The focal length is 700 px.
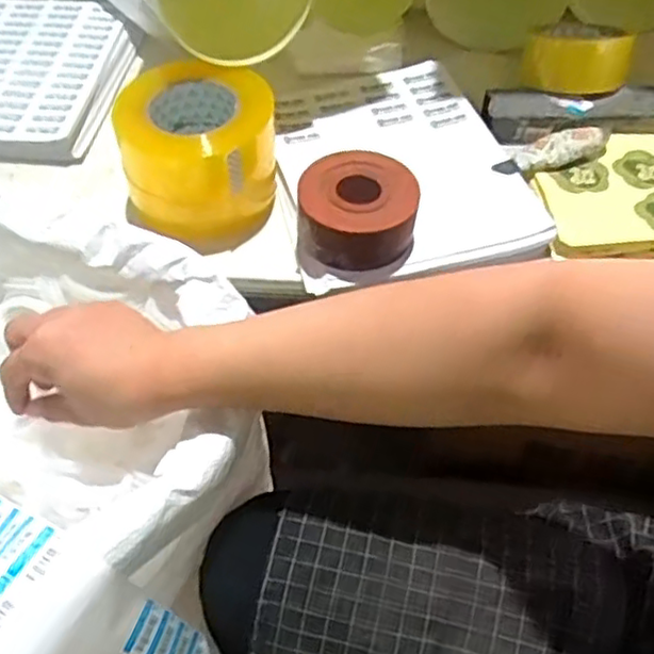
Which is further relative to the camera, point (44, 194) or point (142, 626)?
point (44, 194)

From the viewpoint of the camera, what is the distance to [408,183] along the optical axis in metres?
0.592

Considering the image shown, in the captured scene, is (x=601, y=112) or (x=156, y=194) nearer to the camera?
(x=156, y=194)

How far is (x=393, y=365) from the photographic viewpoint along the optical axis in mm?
391

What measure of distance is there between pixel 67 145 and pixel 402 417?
0.471 meters

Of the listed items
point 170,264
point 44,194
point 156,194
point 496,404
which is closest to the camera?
point 496,404

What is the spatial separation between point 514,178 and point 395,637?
41.5 cm

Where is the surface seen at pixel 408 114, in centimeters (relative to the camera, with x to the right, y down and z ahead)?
(8.0, -21.2, 72.4)

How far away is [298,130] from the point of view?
70.5 cm

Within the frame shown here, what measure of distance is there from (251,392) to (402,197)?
0.786 feet

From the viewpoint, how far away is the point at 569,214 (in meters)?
0.623

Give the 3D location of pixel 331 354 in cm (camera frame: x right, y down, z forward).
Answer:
(0.2, 1.6, 40.0)

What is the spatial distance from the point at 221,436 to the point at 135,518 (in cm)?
7.4

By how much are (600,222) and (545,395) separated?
0.306m

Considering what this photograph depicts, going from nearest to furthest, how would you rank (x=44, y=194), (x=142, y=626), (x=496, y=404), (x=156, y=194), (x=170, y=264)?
(x=496, y=404), (x=142, y=626), (x=170, y=264), (x=156, y=194), (x=44, y=194)

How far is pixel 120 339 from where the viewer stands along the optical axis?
439 millimetres

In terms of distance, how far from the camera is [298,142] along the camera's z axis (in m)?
0.704

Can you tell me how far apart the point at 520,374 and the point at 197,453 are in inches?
7.86

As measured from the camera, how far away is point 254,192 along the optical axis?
0.644 m

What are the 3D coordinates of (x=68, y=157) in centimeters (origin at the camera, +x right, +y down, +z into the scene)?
(-26.0, -17.1, 69.2)

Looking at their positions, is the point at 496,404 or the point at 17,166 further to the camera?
the point at 17,166

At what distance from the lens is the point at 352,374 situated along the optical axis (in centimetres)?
39.9

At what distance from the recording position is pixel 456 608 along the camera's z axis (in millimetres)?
439
